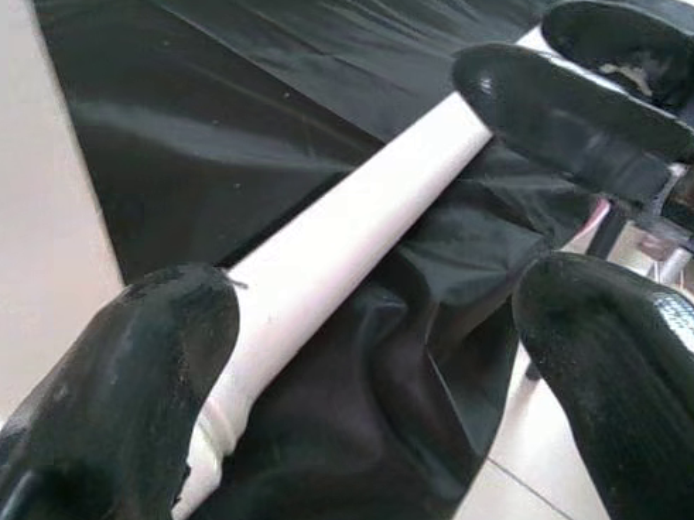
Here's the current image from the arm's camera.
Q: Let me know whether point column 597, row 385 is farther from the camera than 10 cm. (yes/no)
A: No.
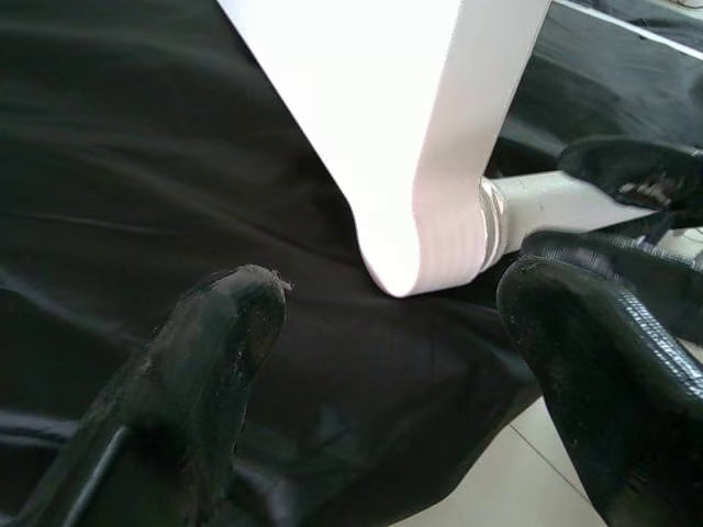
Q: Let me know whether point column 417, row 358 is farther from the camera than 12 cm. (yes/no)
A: Yes.
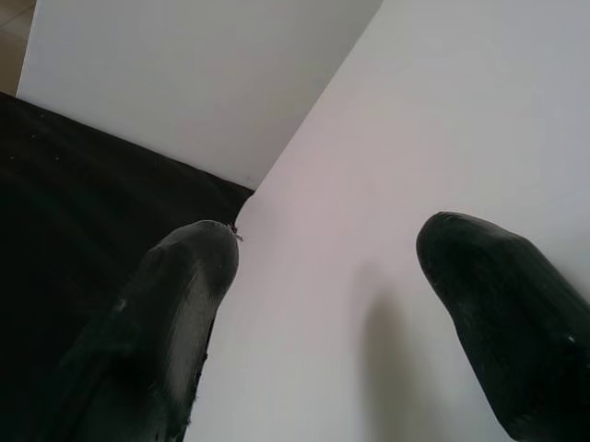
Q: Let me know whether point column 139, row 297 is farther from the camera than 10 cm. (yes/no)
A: No.
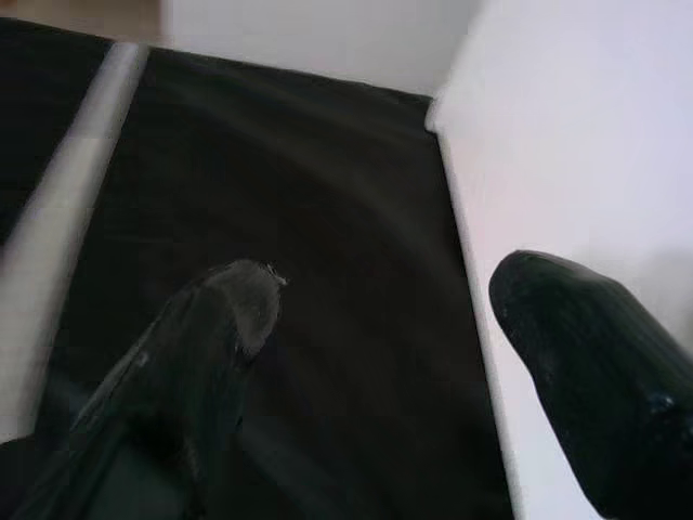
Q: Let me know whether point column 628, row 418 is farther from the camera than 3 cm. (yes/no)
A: Yes.
